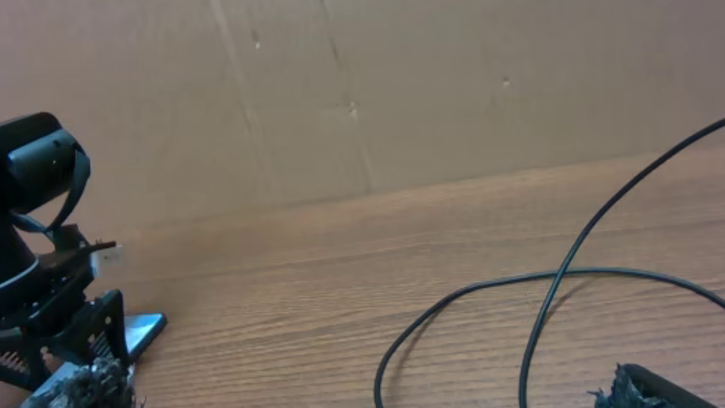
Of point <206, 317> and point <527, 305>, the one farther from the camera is point <206, 317>.
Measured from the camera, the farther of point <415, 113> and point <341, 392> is point <415, 113>.
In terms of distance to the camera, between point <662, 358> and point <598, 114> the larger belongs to point <598, 114>.
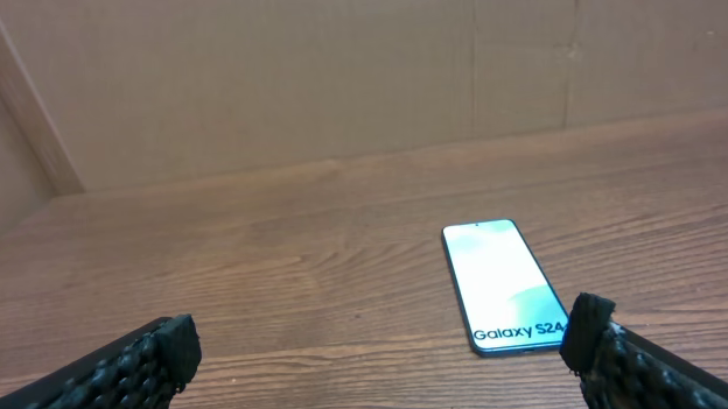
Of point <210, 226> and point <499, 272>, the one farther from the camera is point <210, 226>.
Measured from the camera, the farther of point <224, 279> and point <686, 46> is point <686, 46>.
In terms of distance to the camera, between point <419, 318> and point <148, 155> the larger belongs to point <148, 155>.
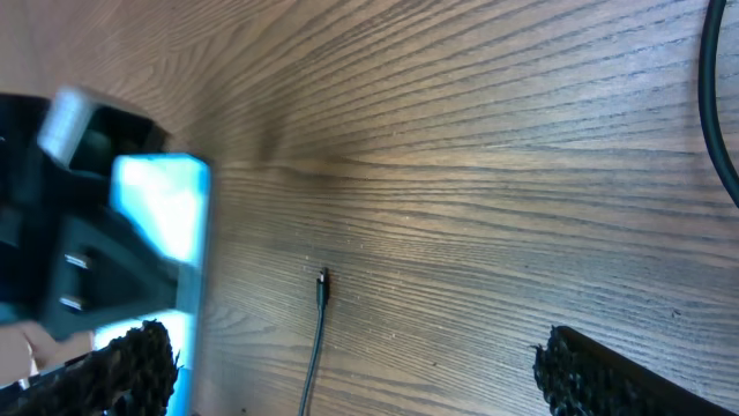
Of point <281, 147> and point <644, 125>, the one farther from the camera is point <281, 147>.
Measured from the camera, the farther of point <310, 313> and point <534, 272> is point <310, 313>.
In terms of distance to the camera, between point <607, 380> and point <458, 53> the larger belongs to point <458, 53>.
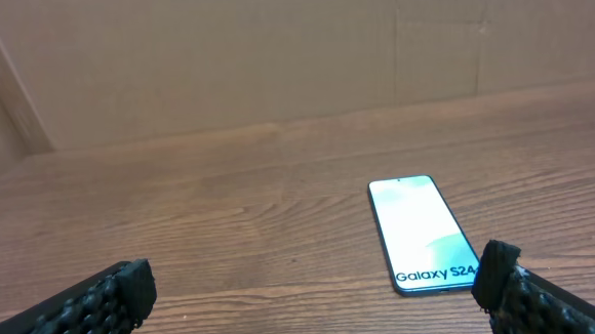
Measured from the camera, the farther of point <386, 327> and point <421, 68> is point <421, 68>.
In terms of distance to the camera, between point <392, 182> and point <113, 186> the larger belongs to point <113, 186>.
